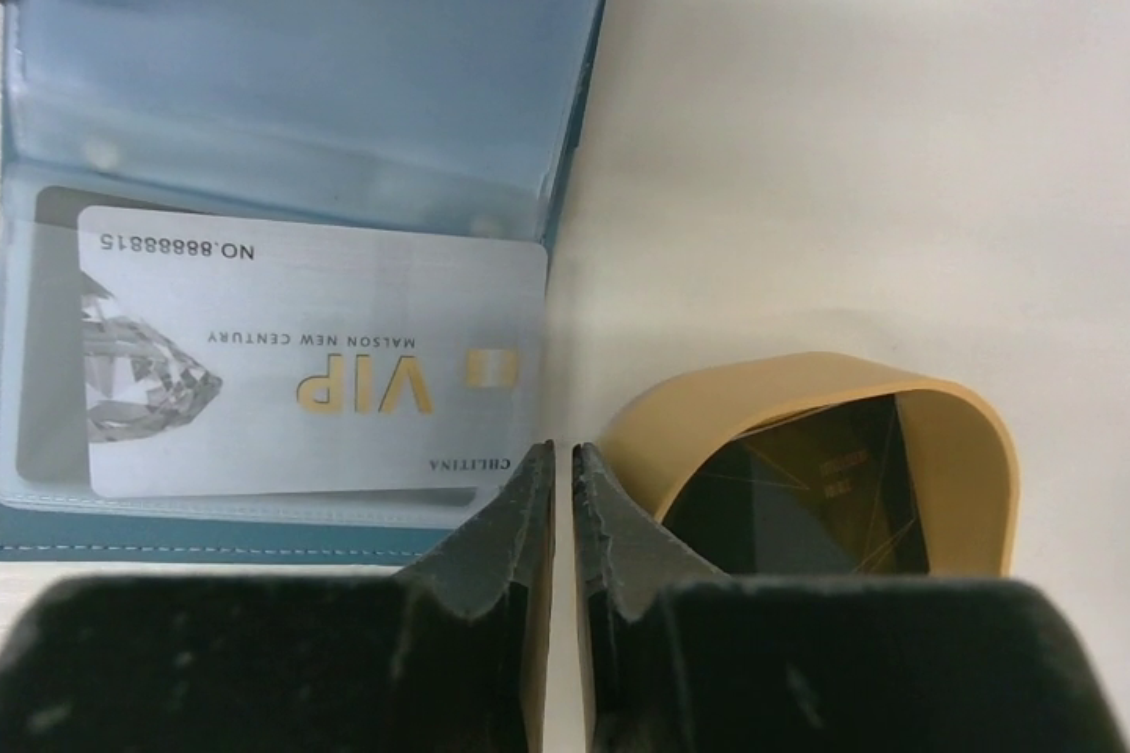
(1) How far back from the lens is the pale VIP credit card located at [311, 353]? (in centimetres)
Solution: 13.5 cm
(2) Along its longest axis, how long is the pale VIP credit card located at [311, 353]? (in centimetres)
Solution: 8.7 cm
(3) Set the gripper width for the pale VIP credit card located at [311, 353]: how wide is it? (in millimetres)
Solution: 54 mm
